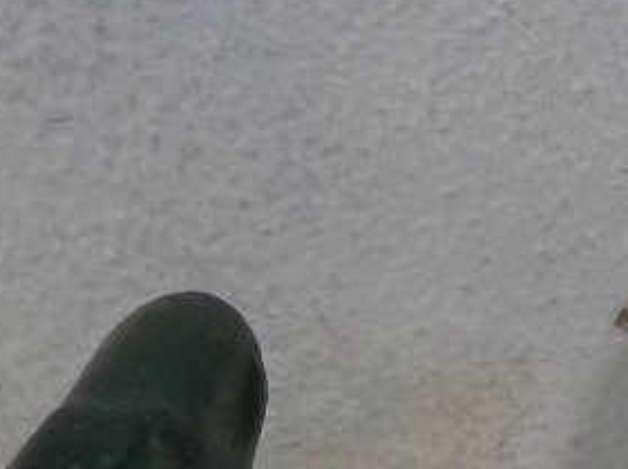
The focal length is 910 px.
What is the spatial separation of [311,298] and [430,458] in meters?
0.039

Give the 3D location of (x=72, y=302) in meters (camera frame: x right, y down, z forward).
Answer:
(-0.036, 0.011, 0.146)

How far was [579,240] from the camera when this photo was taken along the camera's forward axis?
14.9cm

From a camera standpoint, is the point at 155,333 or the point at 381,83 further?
the point at 381,83

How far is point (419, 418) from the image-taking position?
0.520 ft

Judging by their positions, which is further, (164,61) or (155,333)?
(164,61)

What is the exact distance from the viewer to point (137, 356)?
89mm

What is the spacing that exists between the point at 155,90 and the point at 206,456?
69 millimetres

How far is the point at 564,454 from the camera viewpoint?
0.536 feet

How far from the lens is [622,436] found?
0.163 meters

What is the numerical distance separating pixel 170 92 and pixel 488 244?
0.054 metres

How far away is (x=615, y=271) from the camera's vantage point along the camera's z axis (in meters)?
0.151

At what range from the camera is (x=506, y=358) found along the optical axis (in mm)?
156

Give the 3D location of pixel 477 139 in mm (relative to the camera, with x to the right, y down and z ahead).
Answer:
(26, -15, 142)

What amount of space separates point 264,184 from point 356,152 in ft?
0.048

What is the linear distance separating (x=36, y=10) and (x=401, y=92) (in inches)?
2.00

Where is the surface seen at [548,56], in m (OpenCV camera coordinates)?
(0.036, -0.027, 0.138)

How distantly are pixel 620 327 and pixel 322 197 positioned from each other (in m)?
0.058

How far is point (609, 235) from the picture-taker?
149mm

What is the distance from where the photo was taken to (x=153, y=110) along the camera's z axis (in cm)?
13.8
